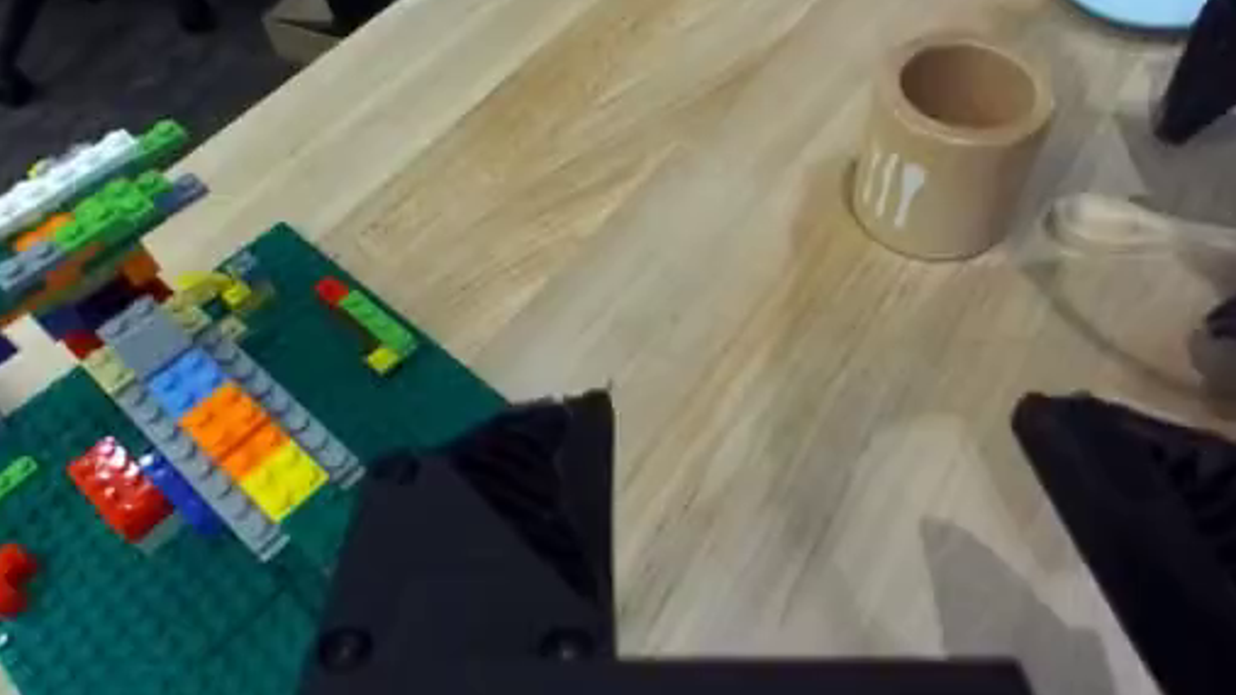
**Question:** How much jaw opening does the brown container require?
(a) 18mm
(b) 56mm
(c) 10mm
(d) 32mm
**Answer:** (b)

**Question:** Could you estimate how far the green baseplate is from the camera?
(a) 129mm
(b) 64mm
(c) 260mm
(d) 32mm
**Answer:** (c)

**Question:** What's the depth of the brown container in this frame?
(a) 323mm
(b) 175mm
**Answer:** (a)

